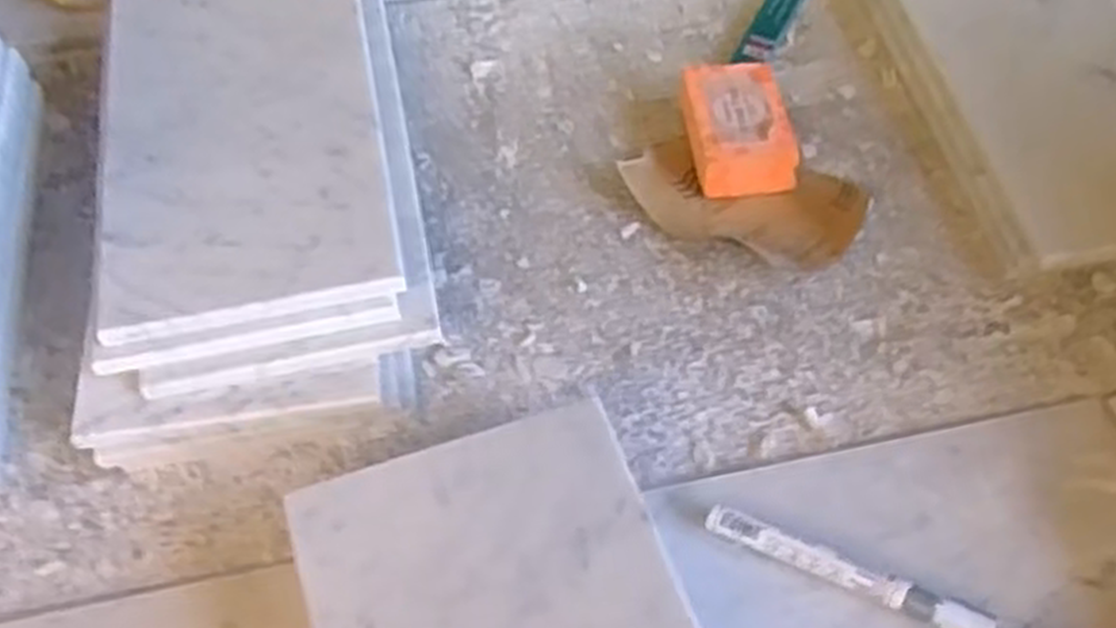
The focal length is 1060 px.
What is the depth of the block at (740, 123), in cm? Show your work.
Endpoints: (740, 62), (740, 198)
Real size ≈ 8.7 cm
Apparent size = 198 − 62 = 136 px
Depth = focal length × real size / apparent size = 1060 × 8.7 / 136 = 67.8 cm
